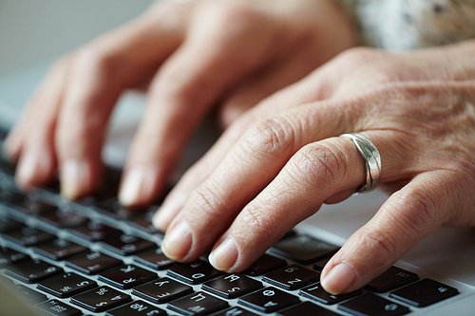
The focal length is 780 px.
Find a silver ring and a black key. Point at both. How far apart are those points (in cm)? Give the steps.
Silver ring: at (369, 160), depth ≈ 22.6 cm
Black key: at (372, 306), depth ≈ 19.4 cm
Difference across the image ≈ 3.6 cm
Depth difference = 22.6 - 19.4 = 3.2 cm
Total distance = √(difference across the image² + depth difference²) = √(3.6² + 3.2²) = 4.8 cm
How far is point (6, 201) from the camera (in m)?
0.297
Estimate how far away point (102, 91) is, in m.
0.328
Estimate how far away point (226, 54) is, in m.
0.316
